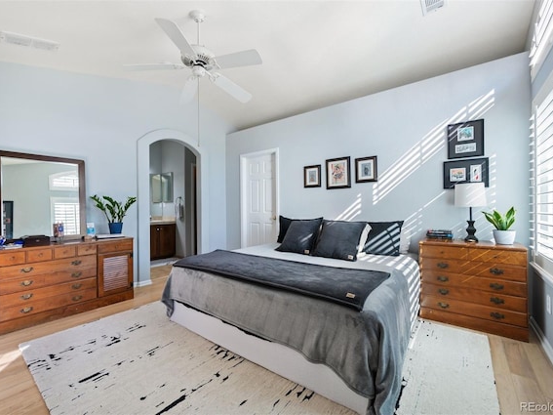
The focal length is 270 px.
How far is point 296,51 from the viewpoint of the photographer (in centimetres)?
331

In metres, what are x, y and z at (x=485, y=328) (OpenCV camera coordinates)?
(1.89, 1.10, 2.49)

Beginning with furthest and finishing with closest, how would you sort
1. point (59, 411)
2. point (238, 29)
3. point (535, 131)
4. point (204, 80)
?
point (204, 80), point (238, 29), point (535, 131), point (59, 411)

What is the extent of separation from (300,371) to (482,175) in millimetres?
2729

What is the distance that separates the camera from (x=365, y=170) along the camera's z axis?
3694mm

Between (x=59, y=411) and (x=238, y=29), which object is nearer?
(x=59, y=411)

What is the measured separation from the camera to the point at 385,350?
1.48 meters

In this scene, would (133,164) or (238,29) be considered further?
(133,164)

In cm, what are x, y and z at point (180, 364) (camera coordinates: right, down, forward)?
(-74, 121, 206)

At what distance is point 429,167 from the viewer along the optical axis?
322 centimetres

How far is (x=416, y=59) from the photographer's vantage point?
3223mm

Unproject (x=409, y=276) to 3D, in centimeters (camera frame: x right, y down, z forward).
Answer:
(120, 63, 247)

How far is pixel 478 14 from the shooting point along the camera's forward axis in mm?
2611

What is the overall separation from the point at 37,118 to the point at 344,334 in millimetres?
4155

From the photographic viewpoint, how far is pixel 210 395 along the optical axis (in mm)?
1723

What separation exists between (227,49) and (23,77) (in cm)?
245

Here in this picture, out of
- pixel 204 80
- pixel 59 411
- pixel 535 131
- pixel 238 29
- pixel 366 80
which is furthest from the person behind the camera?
pixel 204 80

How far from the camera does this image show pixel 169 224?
602cm

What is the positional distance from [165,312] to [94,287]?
37.7 inches

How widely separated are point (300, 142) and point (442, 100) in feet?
6.41

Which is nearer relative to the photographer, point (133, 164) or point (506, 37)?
point (506, 37)

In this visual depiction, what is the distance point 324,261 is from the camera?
111 inches

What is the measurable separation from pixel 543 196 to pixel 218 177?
4.58m
